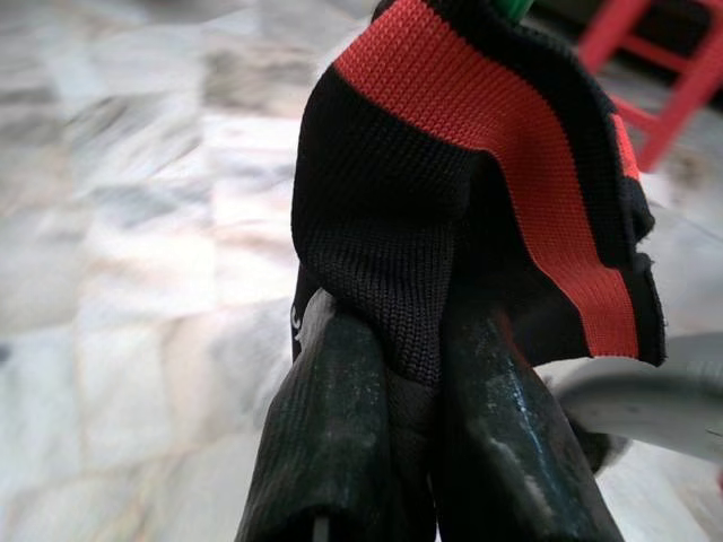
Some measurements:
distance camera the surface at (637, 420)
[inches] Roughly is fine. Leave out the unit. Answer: 15
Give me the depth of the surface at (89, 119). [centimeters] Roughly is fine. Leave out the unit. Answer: 111
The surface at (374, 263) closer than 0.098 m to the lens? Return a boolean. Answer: True
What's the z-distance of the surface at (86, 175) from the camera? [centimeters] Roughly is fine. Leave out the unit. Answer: 102
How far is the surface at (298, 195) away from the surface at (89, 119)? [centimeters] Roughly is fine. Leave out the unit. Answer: 130
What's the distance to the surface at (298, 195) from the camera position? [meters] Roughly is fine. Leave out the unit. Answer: 0.08
